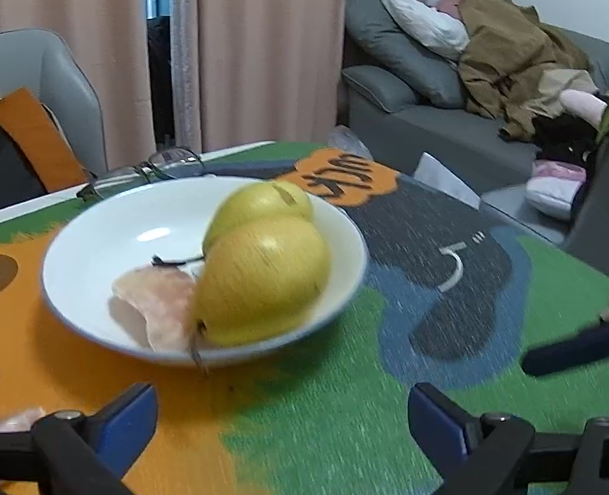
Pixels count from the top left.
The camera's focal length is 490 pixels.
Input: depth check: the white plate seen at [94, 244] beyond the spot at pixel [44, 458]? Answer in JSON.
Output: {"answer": true}
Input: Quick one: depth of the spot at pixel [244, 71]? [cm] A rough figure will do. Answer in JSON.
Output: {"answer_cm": 171}
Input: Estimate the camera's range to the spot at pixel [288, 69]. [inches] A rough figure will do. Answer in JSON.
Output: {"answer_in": 72}
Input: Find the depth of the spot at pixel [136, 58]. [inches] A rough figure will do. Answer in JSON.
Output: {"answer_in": 56}
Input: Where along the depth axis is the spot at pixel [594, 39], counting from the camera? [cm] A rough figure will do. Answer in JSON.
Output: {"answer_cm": 181}
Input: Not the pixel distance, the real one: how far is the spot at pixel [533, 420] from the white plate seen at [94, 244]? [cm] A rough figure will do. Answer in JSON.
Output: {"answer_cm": 30}
